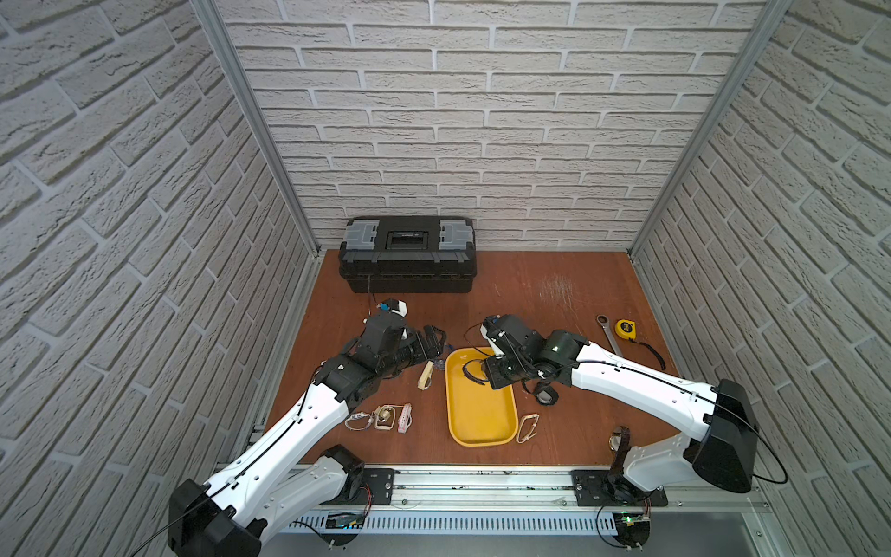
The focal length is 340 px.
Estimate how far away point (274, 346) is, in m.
1.03
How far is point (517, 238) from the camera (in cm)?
124.6
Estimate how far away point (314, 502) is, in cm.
58.3
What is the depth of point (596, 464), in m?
0.80
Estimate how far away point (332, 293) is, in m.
1.11
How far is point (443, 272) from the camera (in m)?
1.01
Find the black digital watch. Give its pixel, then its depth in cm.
(545, 394), 84.7 cm
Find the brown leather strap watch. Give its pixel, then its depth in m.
(620, 441), 0.780 m
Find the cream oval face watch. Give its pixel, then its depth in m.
(527, 430), 0.834 m
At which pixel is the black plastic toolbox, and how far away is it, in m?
(397, 254), 0.973 m
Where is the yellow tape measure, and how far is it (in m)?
(626, 329), 0.997 m
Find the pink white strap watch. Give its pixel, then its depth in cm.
(405, 420), 81.7 cm
